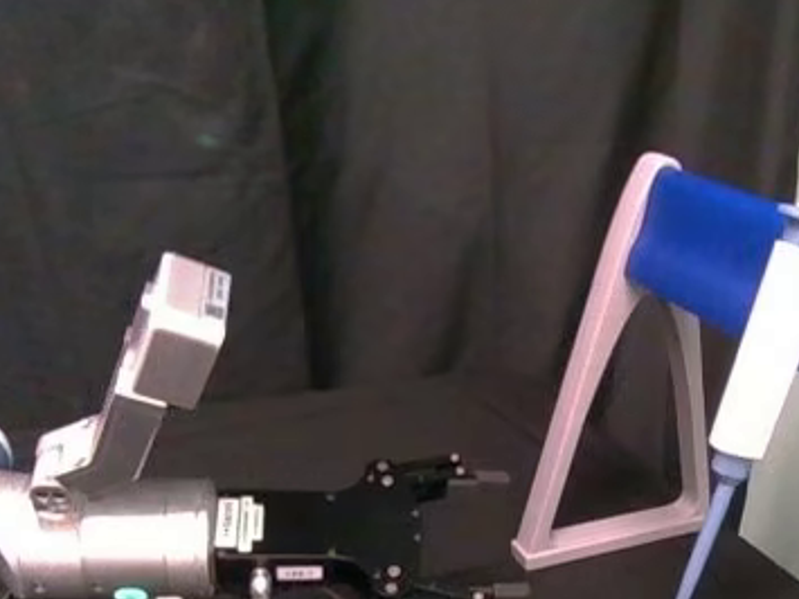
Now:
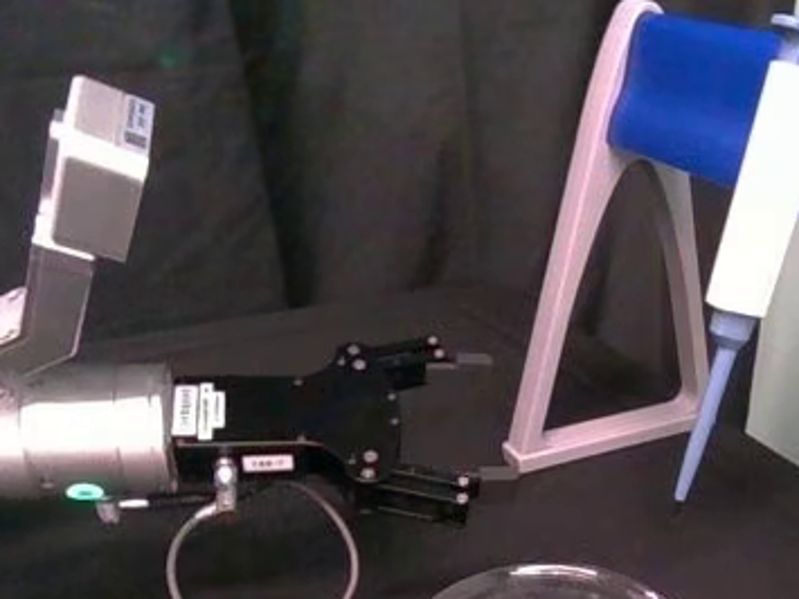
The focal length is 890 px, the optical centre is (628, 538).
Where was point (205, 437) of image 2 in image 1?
[245, 550]
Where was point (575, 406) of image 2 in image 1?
[582, 505]
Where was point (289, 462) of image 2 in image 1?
[319, 573]
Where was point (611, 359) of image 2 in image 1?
[618, 456]
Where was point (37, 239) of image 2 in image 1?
[119, 389]
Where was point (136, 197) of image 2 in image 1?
[211, 358]
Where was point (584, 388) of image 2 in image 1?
[591, 485]
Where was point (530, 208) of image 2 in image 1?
[546, 304]
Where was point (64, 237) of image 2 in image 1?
[143, 389]
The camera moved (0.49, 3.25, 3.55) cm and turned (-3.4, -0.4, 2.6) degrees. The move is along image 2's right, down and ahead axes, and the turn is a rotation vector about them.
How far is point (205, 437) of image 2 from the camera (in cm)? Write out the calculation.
Match in image 1: (245, 550)
Lens distortion: small
With the camera's turn undone = (245, 550) rotated by (3.4, 0.4, -2.6) degrees = (252, 514)
Shift in y = 514 - 437 = 77 px
Pixels from centre = 514 - 538 = -24 px
Depth = (focal length * move down - pixels from centre * move ahead) / shift = (890 * 3.25 - (-24) * 3.55) / 77 = (2892.5 - (-85.2)) / 77 = 2977.7 / 77 = 38.7 cm
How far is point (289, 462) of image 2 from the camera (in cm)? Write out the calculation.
Match in image 1: (319, 573)
Lens distortion: small
With the camera's turn undone = (319, 573) rotated by (3.4, 0.4, -2.6) degrees = (327, 534)
Shift in y = 534 - 462 = 72 px
Pixels from centre = 534 - 538 = -4 px
Depth = (focal length * move down - pixels from centre * move ahead) / shift = (890 * 3.25 - (-4) * 3.55) / 72 = (2892.5 - (-14.2)) / 72 = 2906.7 / 72 = 40.4 cm
